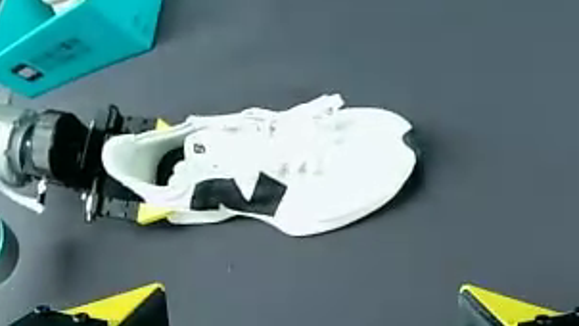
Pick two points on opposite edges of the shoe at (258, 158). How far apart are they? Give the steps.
Actual size ≈ 10.5 cm
Endpoints: (251, 110), (269, 223)
Size in pixels = √((269 − 251)² + (223 − 110)²) = 114 px
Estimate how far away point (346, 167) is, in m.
0.33
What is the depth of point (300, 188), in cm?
33.8
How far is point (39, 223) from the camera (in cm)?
55.0
